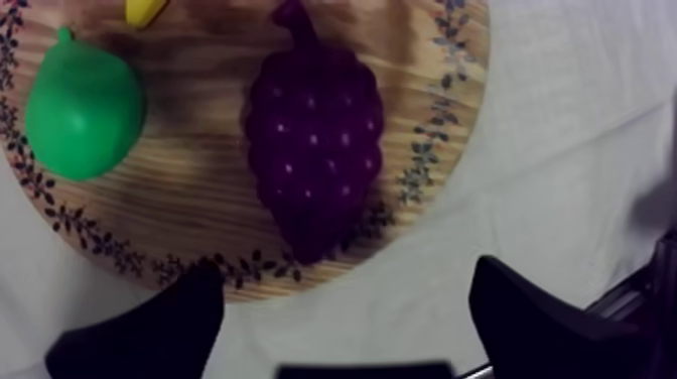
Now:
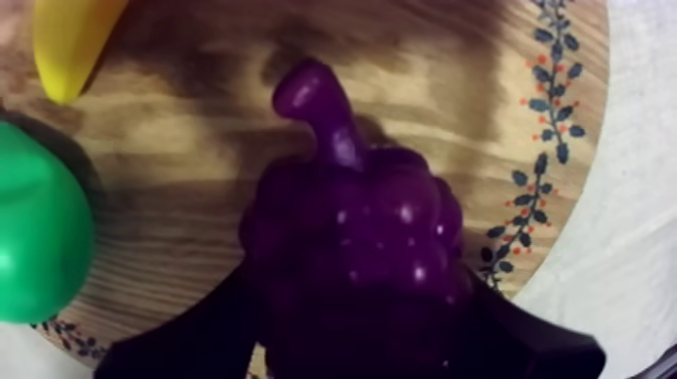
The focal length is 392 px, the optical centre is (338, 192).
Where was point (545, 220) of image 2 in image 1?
[456, 121]
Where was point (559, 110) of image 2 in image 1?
[455, 44]
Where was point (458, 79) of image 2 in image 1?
[386, 26]
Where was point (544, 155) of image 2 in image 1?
[448, 74]
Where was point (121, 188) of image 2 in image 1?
[161, 96]
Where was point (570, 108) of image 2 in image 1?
[463, 43]
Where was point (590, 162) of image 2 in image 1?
[484, 80]
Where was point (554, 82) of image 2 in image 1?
[449, 26]
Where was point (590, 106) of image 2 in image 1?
[478, 42]
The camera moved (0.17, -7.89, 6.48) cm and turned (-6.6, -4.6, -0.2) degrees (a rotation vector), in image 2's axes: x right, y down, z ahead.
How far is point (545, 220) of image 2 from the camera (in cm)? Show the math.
Match in image 1: (456, 121)
Lens distortion: too large to triangulate
Depth by eye ≈ 14.6 cm
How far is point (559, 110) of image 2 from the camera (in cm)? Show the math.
Match in image 1: (455, 44)
Lens distortion: too large to triangulate
Depth by eye ≈ 12.8 cm
